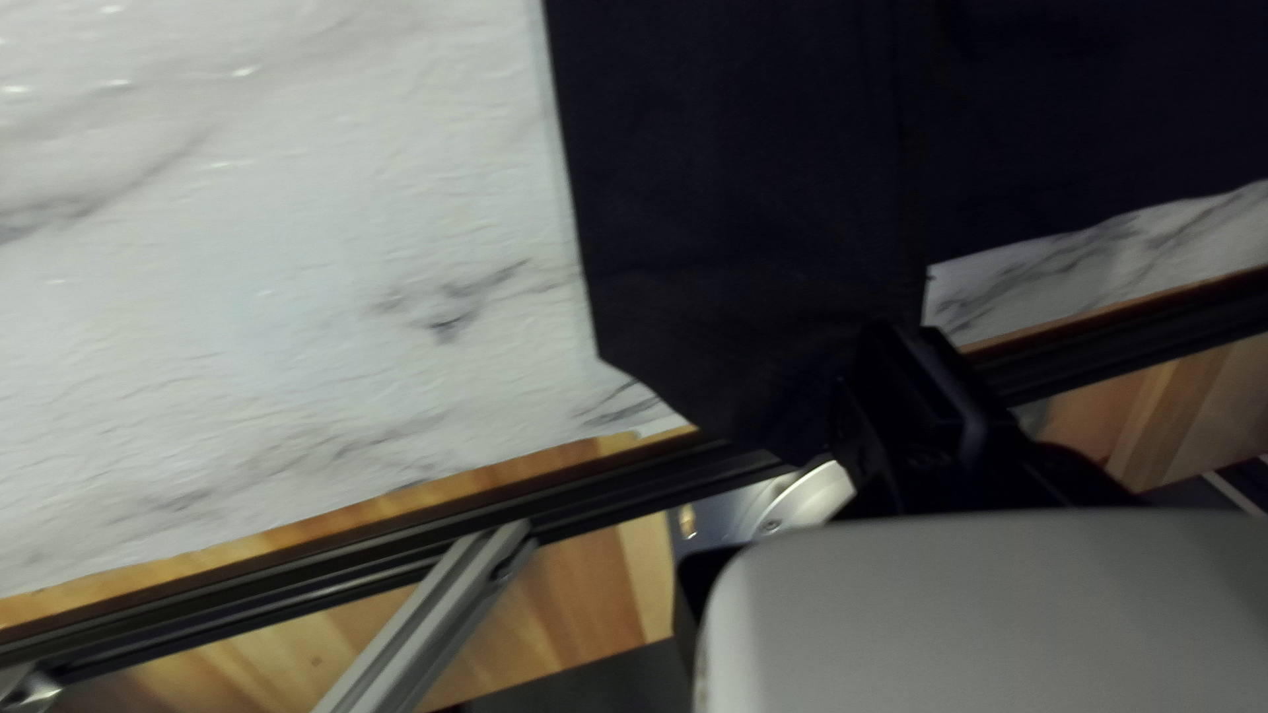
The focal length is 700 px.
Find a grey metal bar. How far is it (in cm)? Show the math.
Pixel: (436, 621)
Opposite edges: (405, 603), (460, 649)
Size in the image = sqrt((460 - 405)**2 + (649 - 603)**2) = 72 px
Physical size ~ 2.6 cm
Depth = focal length * physical size / size in the image = 700 * 2.6 / 72 = 25.3 cm
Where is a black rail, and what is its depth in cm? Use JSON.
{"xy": [596, 494], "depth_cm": 27.8}
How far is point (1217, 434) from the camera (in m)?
0.390
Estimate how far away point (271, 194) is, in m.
0.187
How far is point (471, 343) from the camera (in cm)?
23.1
